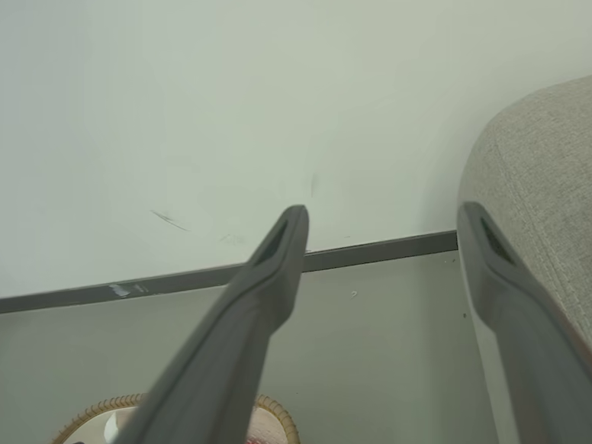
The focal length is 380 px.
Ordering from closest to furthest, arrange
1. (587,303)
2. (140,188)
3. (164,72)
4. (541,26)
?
(587,303) → (541,26) → (164,72) → (140,188)

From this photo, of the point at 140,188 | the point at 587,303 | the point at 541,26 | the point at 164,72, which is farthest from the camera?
the point at 140,188

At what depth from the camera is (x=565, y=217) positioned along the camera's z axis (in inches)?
7.57

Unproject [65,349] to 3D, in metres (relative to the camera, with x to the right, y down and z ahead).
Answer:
(-0.421, 0.234, 0.779)

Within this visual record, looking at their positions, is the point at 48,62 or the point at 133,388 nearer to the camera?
the point at 48,62

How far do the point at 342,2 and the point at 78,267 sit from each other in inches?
26.76

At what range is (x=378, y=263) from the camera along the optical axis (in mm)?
651

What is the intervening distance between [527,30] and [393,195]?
0.271 m

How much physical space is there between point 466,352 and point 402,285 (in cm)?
14.7

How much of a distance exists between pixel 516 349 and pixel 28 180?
0.720m

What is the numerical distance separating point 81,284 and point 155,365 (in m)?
0.269

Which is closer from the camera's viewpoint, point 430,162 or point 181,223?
point 430,162

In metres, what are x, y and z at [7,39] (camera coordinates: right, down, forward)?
(-0.328, -0.210, 0.467)

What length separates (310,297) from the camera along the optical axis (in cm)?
65.2

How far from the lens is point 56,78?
1.619 ft

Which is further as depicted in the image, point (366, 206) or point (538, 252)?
point (366, 206)

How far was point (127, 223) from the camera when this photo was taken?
2.199ft

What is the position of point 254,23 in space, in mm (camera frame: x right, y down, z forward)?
(-44, -212, 404)

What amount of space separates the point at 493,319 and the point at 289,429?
32.5 cm

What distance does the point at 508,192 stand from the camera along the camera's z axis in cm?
24.3

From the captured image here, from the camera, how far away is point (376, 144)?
0.486 m

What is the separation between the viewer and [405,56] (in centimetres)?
39.9

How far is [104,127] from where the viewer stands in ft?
1.759
